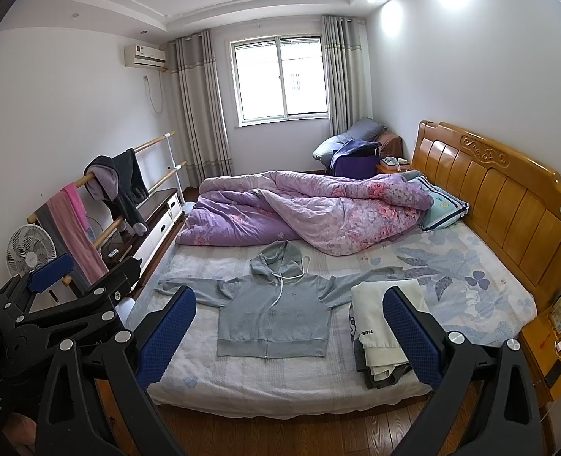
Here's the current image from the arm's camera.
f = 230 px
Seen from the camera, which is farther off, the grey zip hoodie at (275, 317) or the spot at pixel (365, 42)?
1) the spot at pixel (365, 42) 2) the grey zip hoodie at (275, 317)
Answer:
1)
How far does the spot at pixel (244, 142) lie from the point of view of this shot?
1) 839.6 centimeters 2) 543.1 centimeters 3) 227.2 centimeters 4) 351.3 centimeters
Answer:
4)
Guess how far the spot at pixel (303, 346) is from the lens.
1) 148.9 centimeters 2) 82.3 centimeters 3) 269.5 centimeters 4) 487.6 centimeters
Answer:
2)
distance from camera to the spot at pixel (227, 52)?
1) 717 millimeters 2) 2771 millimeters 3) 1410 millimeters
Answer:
2)
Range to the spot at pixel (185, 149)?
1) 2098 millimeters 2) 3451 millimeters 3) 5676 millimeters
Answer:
2)
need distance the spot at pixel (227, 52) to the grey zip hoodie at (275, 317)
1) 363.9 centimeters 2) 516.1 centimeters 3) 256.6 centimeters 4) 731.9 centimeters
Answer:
1)
